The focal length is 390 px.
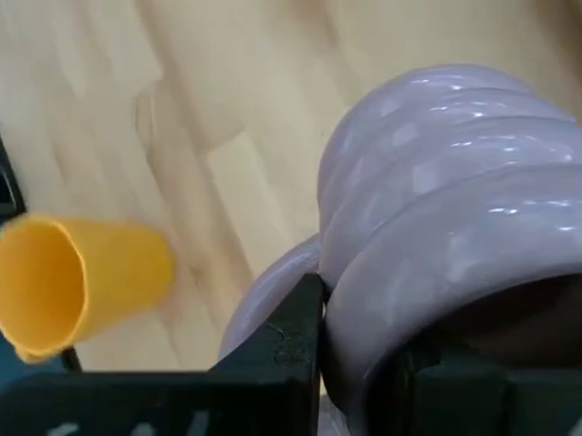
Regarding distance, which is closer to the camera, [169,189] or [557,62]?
[557,62]

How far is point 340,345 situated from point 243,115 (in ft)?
0.841

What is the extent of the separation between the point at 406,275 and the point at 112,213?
333 millimetres

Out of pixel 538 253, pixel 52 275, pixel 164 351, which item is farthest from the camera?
pixel 164 351

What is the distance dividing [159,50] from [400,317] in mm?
336

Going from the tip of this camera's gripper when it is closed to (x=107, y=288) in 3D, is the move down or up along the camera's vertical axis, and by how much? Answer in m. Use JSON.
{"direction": "down", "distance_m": 0.025}

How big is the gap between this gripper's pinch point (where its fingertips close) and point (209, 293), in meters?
0.225

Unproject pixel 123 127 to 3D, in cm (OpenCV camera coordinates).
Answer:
(-14.6, -7.9, 34.7)

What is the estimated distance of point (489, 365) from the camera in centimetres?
5.9

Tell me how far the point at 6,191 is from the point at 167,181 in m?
0.171

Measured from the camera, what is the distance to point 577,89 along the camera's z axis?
23.1 centimetres

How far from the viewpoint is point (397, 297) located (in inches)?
2.68

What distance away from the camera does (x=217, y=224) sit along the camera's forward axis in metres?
0.314

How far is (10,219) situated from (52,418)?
1.366 ft

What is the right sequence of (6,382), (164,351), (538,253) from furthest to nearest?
(6,382) → (164,351) → (538,253)

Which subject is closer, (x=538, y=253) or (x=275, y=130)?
(x=538, y=253)

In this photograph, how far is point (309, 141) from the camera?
0.946 feet

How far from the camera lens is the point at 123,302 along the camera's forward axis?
0.267 metres

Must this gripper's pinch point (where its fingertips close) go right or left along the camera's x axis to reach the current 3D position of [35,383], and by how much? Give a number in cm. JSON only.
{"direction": "left", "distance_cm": 3.6}

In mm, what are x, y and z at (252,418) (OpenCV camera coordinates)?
(-3, 19, 36)

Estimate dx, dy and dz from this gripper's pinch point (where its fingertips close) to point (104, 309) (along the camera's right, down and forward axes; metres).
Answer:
(-0.130, 0.039, 0.142)

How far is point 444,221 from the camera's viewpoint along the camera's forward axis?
67 mm

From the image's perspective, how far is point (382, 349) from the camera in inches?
2.76

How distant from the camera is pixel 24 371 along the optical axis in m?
0.518

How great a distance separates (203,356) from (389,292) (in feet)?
0.921

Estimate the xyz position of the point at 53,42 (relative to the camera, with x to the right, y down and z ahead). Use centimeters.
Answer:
(-22.3, -16.5, 37.5)

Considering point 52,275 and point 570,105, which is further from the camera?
point 52,275
